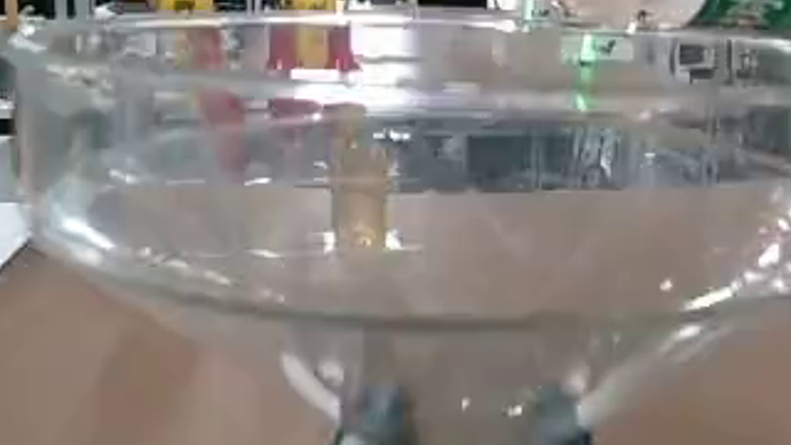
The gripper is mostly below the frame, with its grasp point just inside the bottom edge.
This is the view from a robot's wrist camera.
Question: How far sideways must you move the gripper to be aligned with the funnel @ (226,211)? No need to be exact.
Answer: Probably 22 millimeters to the left.

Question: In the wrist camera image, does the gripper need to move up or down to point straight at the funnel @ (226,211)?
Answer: Up, in its own frame.

